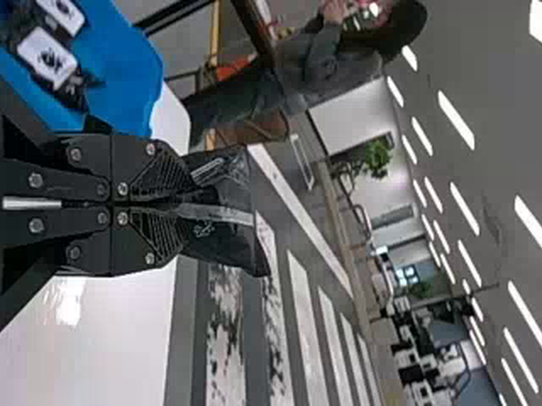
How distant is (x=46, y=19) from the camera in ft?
1.751

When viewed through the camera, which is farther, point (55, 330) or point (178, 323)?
point (178, 323)

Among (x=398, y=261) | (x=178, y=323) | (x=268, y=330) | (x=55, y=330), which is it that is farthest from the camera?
(x=398, y=261)

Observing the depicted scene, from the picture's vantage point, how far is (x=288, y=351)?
9.816 ft

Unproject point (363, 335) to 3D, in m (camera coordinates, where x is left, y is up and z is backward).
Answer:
(-1.583, -2.276, -6.149)

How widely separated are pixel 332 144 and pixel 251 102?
21.535 feet

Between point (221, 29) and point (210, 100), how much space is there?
3.536 meters

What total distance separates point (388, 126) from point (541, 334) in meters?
4.751

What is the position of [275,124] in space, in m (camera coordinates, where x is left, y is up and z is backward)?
(-0.030, 0.467, -2.187)

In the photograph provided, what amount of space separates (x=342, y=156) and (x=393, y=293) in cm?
322.6

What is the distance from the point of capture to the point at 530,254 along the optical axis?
425.0 centimetres

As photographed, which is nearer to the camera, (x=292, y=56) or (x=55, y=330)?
(x=55, y=330)

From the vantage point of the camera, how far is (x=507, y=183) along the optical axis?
14.122 feet

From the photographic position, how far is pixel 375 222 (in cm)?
796.2

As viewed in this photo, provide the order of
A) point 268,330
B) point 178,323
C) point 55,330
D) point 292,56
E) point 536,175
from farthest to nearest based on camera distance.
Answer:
point 536,175 > point 268,330 > point 178,323 > point 292,56 > point 55,330

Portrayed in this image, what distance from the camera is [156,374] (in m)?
0.509

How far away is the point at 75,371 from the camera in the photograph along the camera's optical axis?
408 mm

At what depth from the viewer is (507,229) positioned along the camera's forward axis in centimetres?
472.7

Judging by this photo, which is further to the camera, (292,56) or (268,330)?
(268,330)

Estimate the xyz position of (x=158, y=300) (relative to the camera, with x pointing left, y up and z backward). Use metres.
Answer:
(0.167, -0.147, -0.573)

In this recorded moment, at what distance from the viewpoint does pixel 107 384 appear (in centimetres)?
43.6

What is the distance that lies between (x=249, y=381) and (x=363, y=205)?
6206mm

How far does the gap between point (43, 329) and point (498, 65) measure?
4.456m
